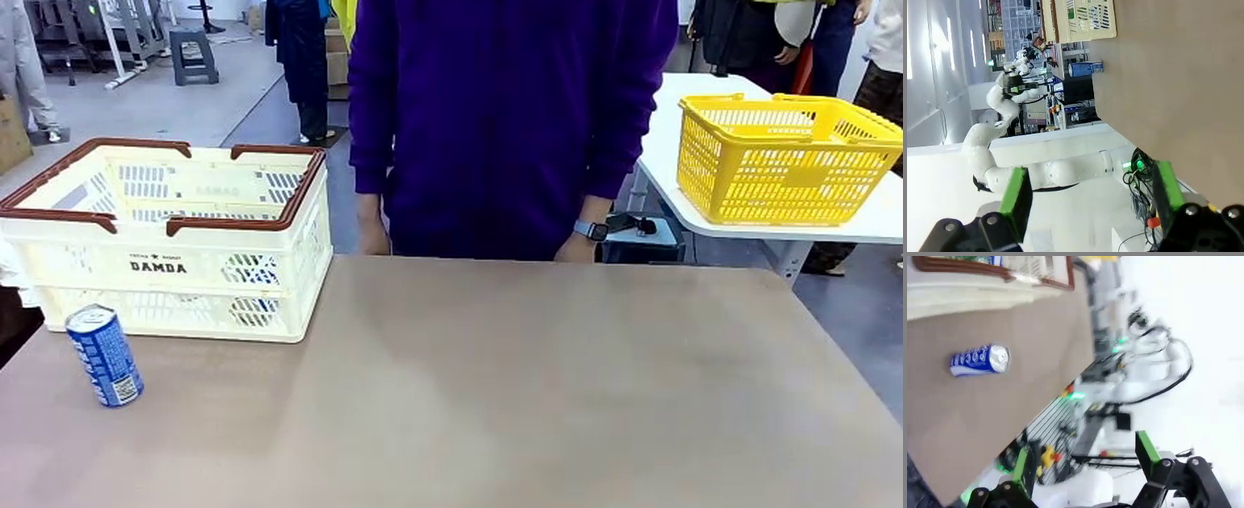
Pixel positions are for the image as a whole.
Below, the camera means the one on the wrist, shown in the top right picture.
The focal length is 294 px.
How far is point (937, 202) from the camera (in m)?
1.859
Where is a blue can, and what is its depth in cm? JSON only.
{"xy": [1081, 68], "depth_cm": 105.6}
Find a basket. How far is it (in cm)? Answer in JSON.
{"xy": [1086, 5], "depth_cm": 86.0}
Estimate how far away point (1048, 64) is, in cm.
335.3
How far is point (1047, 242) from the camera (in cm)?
199.7
